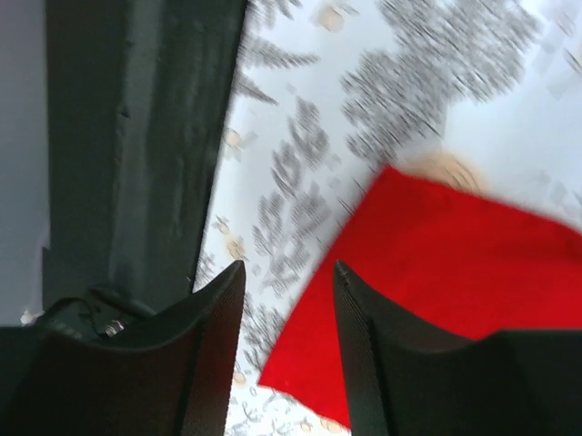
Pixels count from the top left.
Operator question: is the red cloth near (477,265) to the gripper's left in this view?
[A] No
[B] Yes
[A] No
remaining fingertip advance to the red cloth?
0.9 cm
